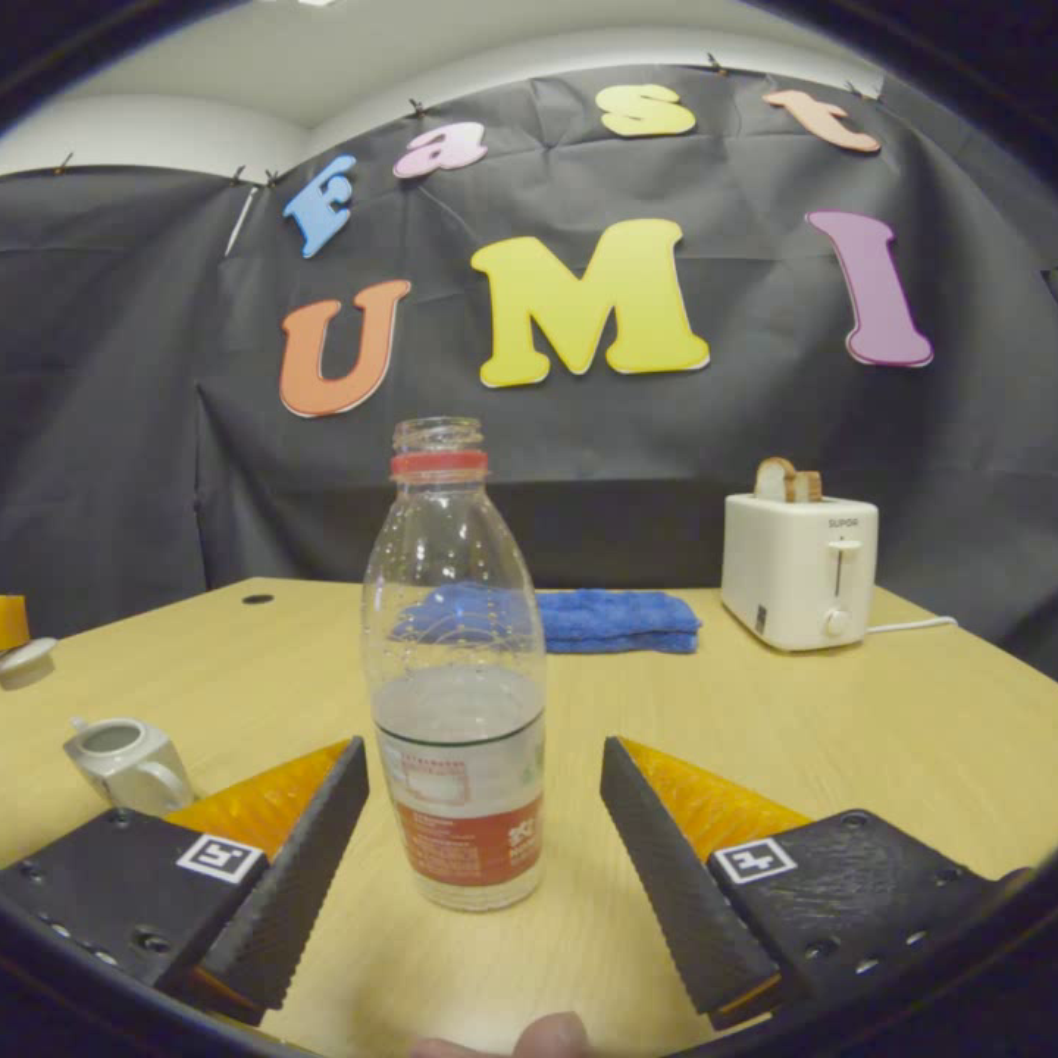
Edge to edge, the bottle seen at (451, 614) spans 58 millimetres.
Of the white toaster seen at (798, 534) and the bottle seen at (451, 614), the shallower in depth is the bottle.
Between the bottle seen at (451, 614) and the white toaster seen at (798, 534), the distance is 398 millimetres.
